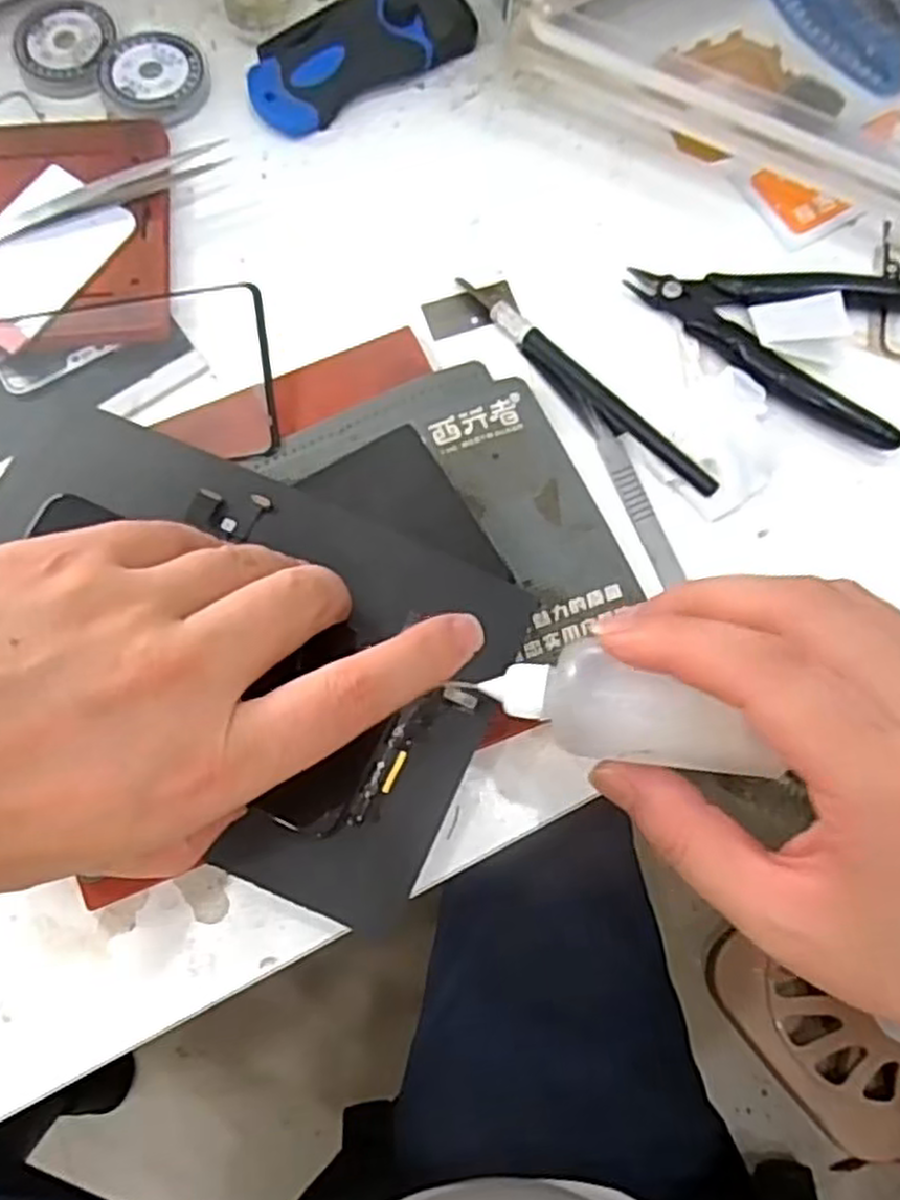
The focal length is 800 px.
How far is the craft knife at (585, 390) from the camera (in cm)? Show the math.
Opposite edges: (457, 278), (711, 496)
Physical size across the view ≈ 13.2 cm
Apparent size = sqrt((711 - 457)^2 + (496 - 278)^2) = 335 px
Depth = focal length * physical size / apparent size = 800 * 13.2 / 335 = 31.5 cm
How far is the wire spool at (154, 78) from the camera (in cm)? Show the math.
Opposite edges: (99, 80), (210, 80)
Physical size across the view ≈ 5.0 cm
Apparent size = 210 - 99 = 111 px
Depth = focal length * physical size / apparent size = 800 * 5.0 / 111 = 36.0 cm
